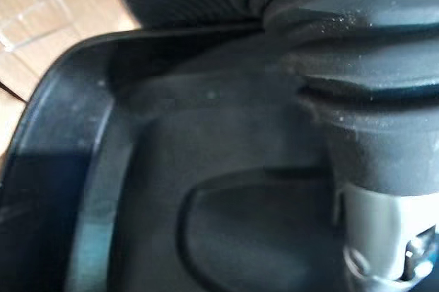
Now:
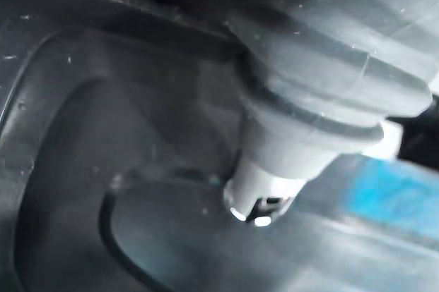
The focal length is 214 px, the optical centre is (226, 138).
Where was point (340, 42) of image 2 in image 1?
moved
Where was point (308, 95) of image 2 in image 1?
moved
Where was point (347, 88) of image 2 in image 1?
moved
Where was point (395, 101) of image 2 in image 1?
out of view
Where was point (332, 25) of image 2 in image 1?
moved
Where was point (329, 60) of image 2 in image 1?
moved
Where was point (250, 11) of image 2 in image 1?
on the gripper
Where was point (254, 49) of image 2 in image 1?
on the gripper
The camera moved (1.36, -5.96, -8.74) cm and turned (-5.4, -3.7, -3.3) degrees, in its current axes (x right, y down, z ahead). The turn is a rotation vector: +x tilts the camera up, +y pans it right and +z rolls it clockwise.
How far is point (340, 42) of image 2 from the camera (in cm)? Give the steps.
Match in image 1: it moved, so can't triangulate
Depth: about 6.4 cm
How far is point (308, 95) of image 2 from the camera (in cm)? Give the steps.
Match in image 1: it moved, so can't triangulate
Depth: about 7.6 cm
